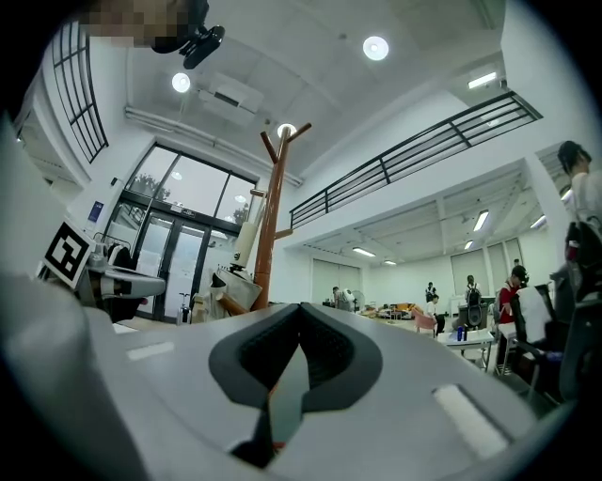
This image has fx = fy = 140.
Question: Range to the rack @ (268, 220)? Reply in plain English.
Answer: Around 0.30 m.

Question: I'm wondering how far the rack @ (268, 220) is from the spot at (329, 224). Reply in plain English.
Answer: My estimate is 2.67 m.

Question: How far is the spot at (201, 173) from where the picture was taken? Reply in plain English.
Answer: I'd estimate 3.18 m.

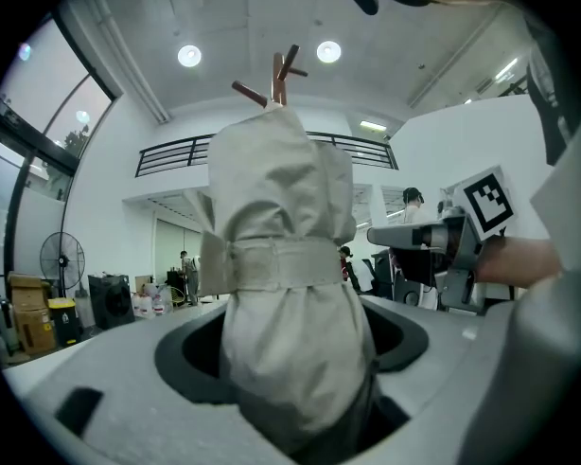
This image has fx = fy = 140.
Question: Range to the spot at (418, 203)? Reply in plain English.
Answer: Around 1.11 m.

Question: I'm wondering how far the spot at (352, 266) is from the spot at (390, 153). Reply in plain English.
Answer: My estimate is 3.01 m.

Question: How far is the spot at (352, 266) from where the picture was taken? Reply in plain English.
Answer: I'd estimate 1.69 m.

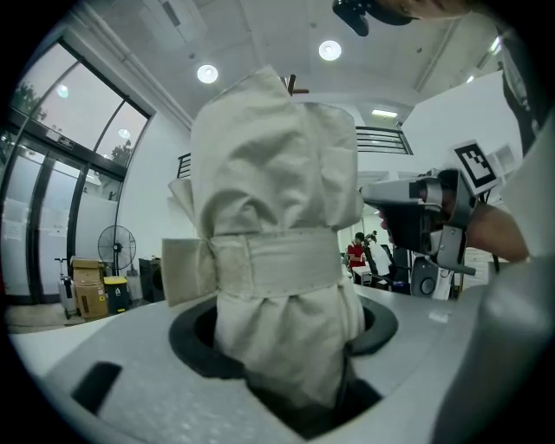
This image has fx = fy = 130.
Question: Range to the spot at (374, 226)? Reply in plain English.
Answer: Around 6.41 m.

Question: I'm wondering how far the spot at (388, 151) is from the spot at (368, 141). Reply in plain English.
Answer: My estimate is 0.52 m.

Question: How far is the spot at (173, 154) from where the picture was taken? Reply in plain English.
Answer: I'd estimate 2.69 m.

